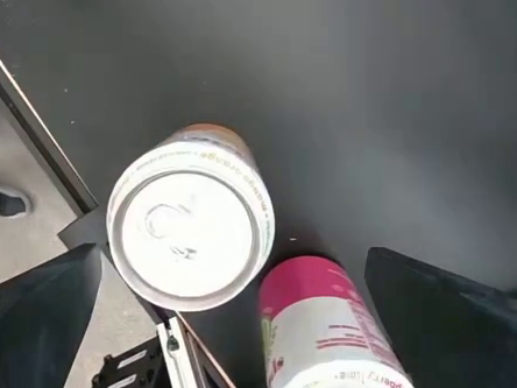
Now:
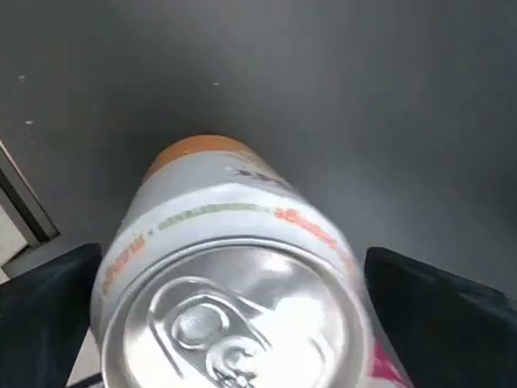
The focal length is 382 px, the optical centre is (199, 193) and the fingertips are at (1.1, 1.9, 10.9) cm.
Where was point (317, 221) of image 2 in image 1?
[236, 165]
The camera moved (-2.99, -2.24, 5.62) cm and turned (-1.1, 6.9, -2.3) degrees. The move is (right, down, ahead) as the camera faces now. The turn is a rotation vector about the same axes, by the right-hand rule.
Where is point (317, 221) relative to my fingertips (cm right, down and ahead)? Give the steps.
In image 1: (236, 165)
Lens distortion: small
Without the rotation = (236, 165) rotated by (1.1, -6.9, 2.3) degrees = (191, 158)
Disparity in x = 191 - 317 = -126 px
Pixels from centre = 191 - 199 = -8 px
Depth = (focal length * move right - pixels from centre * move ahead) / disparity = (382 * (-2.99) - (-8) * 5.62) / (-126) = (-1142.18 - (-44.96)) / (-126) = -1097.22 / (-126) = 8.7 cm
Right of the camera = (x - centre x) * depth / focal length = (317 - 199) * 8.7 / 382 = 2.7 cm
Down from the camera = (y - centre y) * depth / focal length = (221 - 193) * 8.7 / 382 = 0.6 cm
From the fingertips = (right, down, depth) - fingertips = (2.7, 0.6, 8.7) - (1.1, 1.9, 10.9) = (1.6, -1.3, -2.2) cm
Between the fingers? no
